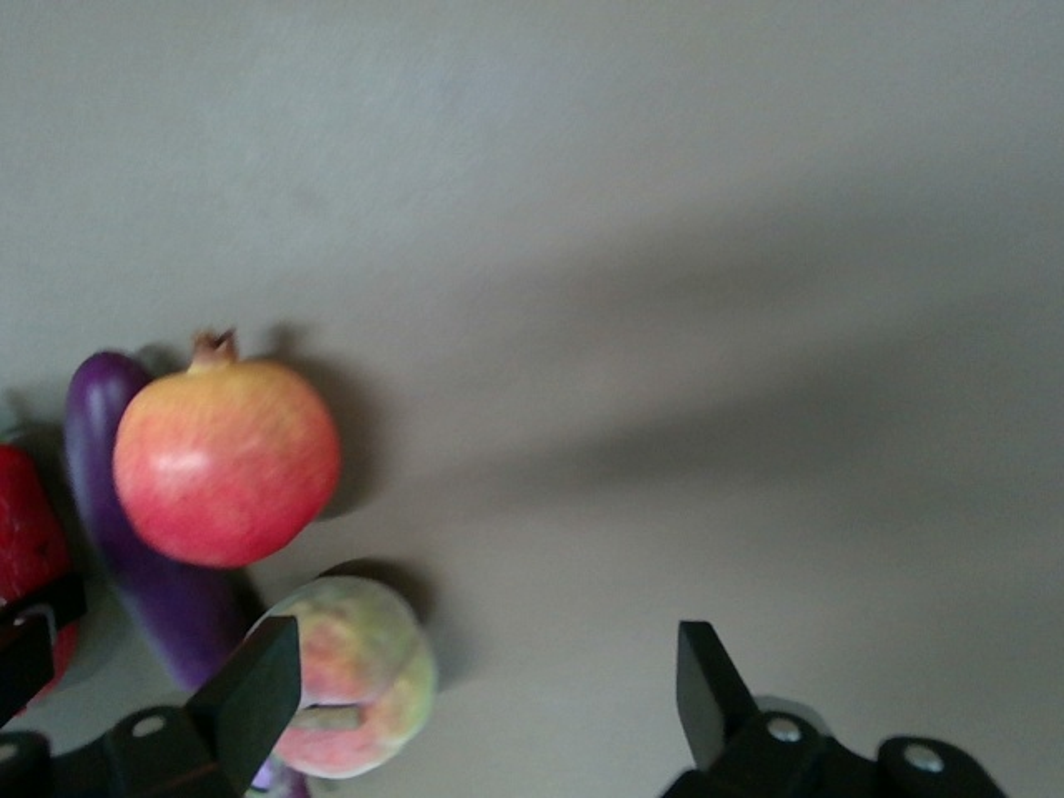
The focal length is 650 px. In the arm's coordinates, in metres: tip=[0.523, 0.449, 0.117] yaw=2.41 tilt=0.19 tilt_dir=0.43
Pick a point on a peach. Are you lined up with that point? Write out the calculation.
Peach: pixel (368, 664)
Going straight down, the gripper lands at: (528, 466)
Gap right in the picture ≈ -0.055 m
Gap up in the picture ≈ -0.056 m
Picture right, in the arm's axes = (cos(yaw), sin(yaw)) = (cos(2.41), sin(2.41)) = (-0.744, 0.668)
Picture up, in the arm's axes = (-sin(yaw), cos(yaw)) = (-0.668, -0.744)
Move = gap right × picture right + gap up × picture up = -0.055 × (-0.744, 0.668) + (-0.056) × (-0.668, -0.744) = (0.078, 0.005) m
New position = tip + move = (0.523, 0.449) + (0.078, 0.005) = (0.601, 0.454) m
Distance to move = √(0.078² + 0.005²) = 0.078 m
Lined up (within 0.02 m)? 0.078 ≥ 0.02, so no
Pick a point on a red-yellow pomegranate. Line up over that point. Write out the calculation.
Red-yellow pomegranate: pixel (226, 448)
Going straight down, the gripper lands at: (528, 466)
Gap right in the picture ≈ -0.091 m
Gap up in the picture ≈ 0.033 m
Picture right, in the arm's axes = (cos(yaw), sin(yaw)) = (cos(2.41), sin(2.41)) = (-0.744, 0.668)
Picture up, in the arm's axes = (-sin(yaw), cos(yaw)) = (-0.668, -0.744)
Move = gap right × picture right + gap up × picture up = -0.091 × (-0.744, 0.668) + 0.033 × (-0.668, -0.744) = (0.046, -0.085) m
New position = tip + move = (0.523, 0.449) + (0.046, -0.085) = (0.569, 0.364) m
Distance to move = √(0.046² + (-0.085)²) = 0.097 m
Lined up already (within 0.02 m)? 0.097 ≥ 0.02, so no
